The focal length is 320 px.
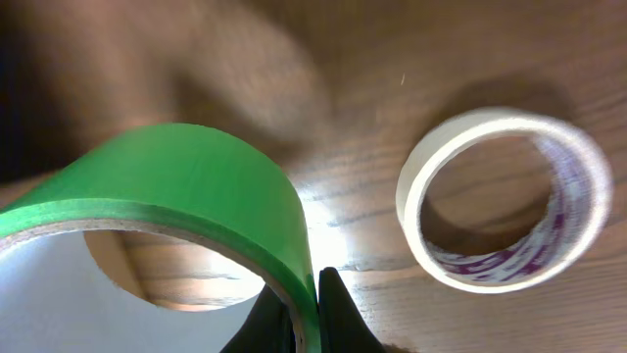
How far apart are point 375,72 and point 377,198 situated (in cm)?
6.7

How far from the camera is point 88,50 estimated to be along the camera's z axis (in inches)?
6.33

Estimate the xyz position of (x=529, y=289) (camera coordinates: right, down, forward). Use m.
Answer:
(0.131, 0.069, 0.189)

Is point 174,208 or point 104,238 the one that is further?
point 104,238

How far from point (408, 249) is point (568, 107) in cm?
10.8

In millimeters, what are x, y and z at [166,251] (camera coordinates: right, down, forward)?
(-90, 47, 197)

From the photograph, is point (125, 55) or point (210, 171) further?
point (125, 55)

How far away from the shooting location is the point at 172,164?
7.9cm

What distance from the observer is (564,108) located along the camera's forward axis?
0.509 ft

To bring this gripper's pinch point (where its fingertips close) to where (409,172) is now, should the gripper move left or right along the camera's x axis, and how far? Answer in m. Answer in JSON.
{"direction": "right", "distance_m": 0.049}

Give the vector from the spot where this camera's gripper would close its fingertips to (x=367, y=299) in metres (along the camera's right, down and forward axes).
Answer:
(0.036, 0.043, 0.104)

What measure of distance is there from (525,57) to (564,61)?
0.018 metres

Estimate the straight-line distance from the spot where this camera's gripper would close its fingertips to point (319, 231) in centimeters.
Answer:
9.1

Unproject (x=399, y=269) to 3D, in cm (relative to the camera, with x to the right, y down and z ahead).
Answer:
(5.3, 5.6, 19.0)

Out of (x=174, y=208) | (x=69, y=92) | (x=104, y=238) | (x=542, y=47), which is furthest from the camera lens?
(x=104, y=238)

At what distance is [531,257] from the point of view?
0.166 meters

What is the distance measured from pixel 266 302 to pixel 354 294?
14.1cm

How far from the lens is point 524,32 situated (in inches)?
5.74

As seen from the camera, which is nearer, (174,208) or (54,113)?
(174,208)

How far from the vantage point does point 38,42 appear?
0.161 metres

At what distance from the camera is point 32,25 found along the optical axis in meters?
0.159

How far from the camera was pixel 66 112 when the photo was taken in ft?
0.565

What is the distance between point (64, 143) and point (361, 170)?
168 mm

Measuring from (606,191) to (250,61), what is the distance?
19.8 centimetres

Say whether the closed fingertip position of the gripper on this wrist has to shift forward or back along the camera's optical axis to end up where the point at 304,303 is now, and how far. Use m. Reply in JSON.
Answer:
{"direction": "back", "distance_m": 0.020}

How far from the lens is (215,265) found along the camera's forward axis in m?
0.198

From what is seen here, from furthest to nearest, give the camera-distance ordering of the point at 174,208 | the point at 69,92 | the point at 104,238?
the point at 104,238 > the point at 69,92 > the point at 174,208
